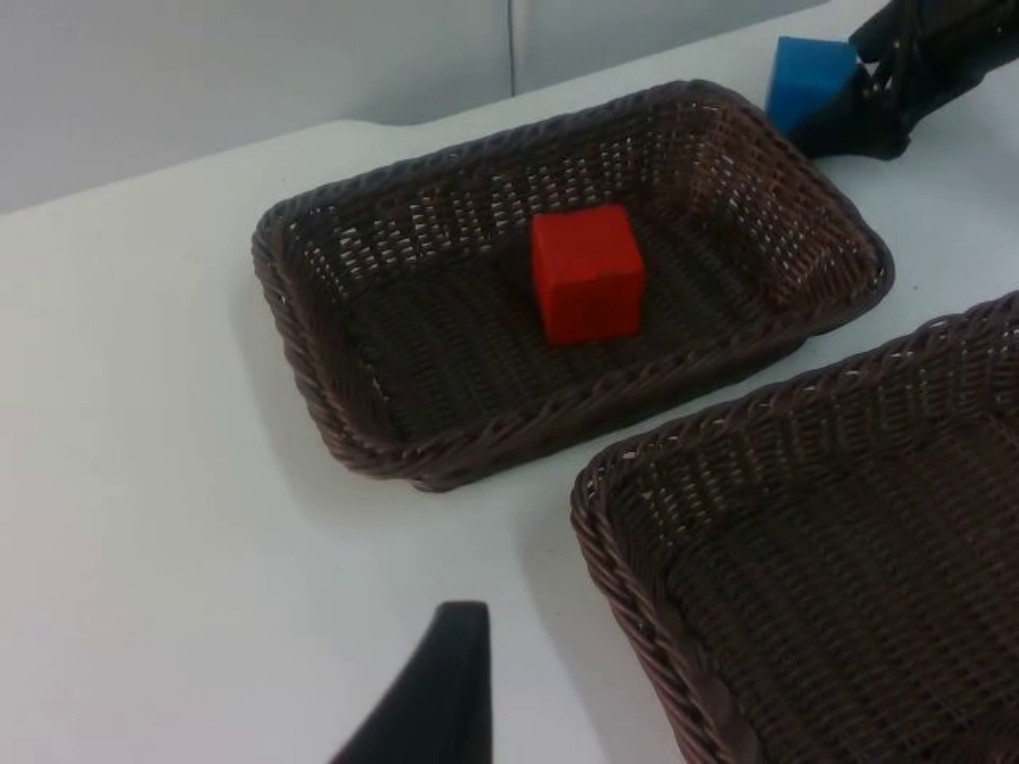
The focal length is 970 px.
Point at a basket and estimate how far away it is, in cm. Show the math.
Location: (304, 319)
Edge pixels: (294, 371), (827, 179)
Size in the image = sqrt((827 - 294)^2 + (371 - 179)^2) = 567 px
Physical size: about 29.5 cm
Distance = focal length * physical size / size in the image = 970 * 29.5 / 567 = 50.5 cm
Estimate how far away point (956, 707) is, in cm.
40.5
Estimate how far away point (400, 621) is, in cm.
45.1
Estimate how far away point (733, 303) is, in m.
0.540
